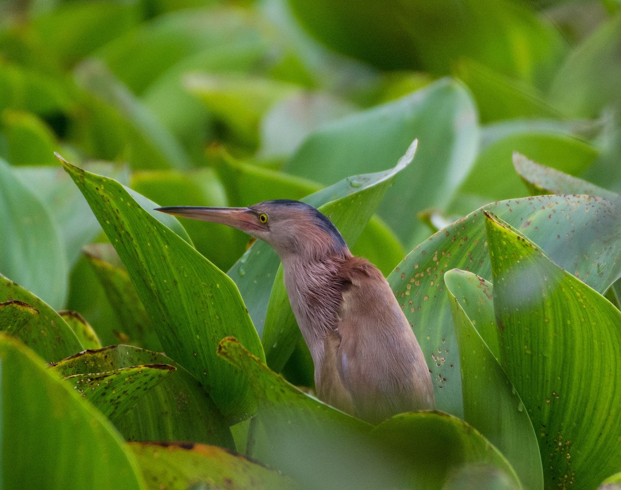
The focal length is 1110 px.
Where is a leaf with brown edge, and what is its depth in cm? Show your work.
Location: (159, 401)
Edge pixels: (76, 354), (233, 442)
Apparent span = sqrt((233 - 76)**2 + (442 - 354)**2) = 180 px
Physical span ~ 10.2 cm
Depth = focal length * physical span / apparent span = 1110 * 10.2 / 180 = 62.9 cm
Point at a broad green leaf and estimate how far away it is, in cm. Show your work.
Location: (177, 291)
Edge pixels: (65, 162), (253, 410)
Apparent span = sqrt((253 - 65)**2 + (410 - 162)**2) = 311 px
Physical span ~ 17.2 cm
Depth = focal length * physical span / apparent span = 1110 * 17.2 / 311 = 61.4 cm
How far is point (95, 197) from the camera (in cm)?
61.0
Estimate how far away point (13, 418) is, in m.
0.52
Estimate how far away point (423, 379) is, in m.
0.61
